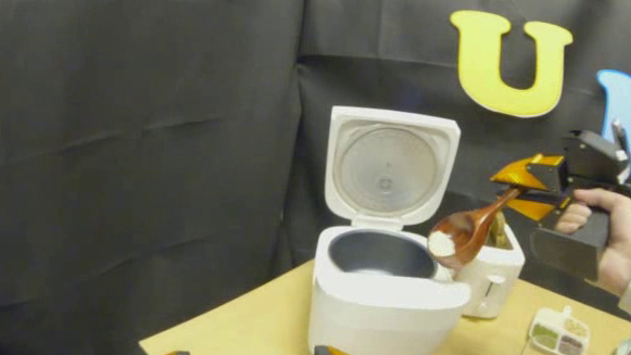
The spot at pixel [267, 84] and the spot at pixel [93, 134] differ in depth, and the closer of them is the spot at pixel [93, 134].
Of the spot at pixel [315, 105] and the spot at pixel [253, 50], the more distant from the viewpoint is the spot at pixel [315, 105].
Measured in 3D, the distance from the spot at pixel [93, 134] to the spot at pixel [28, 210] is 0.274m.
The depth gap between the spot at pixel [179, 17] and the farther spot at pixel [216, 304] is 0.394m.
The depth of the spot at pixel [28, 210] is 0.610m.
